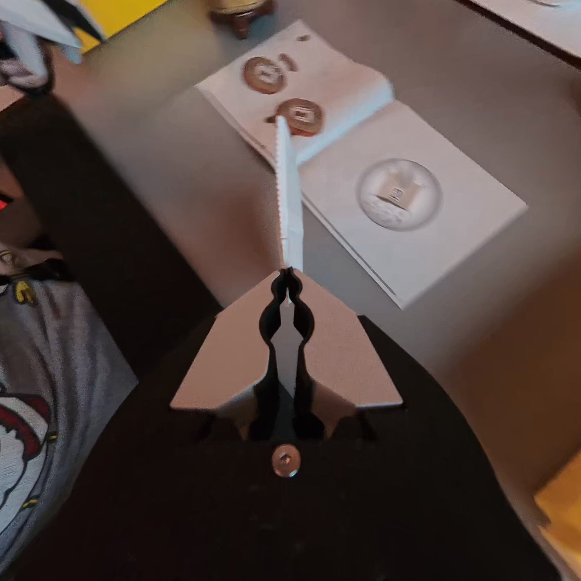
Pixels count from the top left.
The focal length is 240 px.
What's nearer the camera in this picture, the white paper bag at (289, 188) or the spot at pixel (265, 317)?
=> The spot at pixel (265, 317), I think.
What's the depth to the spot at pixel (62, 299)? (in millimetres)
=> The depth is 253 mm.
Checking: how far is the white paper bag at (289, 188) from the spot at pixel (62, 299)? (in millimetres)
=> ~267 mm
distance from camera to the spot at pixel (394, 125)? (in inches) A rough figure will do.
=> That's 11 in.
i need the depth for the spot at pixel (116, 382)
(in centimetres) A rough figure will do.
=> Roughly 26 cm.
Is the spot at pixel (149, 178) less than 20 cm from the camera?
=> no
